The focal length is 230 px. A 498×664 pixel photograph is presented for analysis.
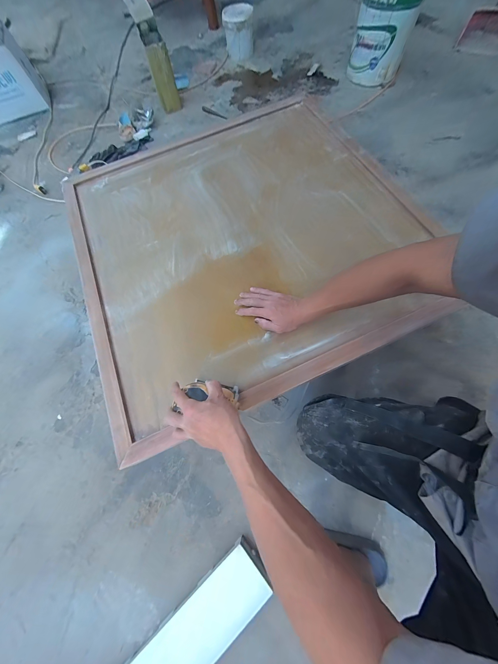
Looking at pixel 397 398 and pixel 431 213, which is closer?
pixel 397 398

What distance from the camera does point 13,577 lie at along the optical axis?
0.622m

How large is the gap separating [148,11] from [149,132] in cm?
43.3

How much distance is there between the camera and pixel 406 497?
14.49 inches

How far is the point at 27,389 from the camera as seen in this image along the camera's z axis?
808 millimetres

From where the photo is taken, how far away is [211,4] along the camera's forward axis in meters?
1.518

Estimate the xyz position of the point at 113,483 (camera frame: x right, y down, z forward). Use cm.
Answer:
(-40.3, 44.8, 69.2)

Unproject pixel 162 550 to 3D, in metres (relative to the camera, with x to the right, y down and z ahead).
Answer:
(-0.229, 0.576, 0.617)

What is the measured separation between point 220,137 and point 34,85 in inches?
53.85

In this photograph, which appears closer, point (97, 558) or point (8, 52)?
point (97, 558)

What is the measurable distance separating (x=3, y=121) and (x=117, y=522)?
2.044 m

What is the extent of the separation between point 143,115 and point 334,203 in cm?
126.5

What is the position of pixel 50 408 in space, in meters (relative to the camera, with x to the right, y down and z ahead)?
(-0.666, 0.256, 0.783)

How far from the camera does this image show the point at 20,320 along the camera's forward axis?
2.950ft

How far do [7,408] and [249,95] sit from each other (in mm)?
1840

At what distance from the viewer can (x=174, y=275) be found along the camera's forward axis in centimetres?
65.5

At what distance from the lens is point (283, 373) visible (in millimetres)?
539

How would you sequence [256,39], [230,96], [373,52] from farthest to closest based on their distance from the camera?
1. [256,39]
2. [230,96]
3. [373,52]

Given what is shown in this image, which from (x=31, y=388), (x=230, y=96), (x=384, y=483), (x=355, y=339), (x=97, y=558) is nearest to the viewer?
(x=384, y=483)

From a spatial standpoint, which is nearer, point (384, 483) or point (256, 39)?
point (384, 483)

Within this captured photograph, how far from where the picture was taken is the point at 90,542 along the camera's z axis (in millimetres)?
639

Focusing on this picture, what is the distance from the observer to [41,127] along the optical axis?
1.328 meters

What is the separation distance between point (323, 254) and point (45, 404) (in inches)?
39.82
